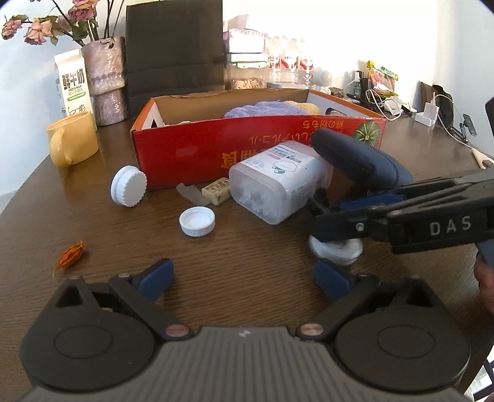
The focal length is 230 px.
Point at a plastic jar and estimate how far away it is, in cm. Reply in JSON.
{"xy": [278, 186], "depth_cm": 17.4}
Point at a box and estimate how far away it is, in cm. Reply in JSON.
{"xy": [247, 148], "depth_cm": 24.1}
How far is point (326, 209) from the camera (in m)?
0.16
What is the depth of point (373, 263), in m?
0.16
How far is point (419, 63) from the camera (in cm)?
78.0
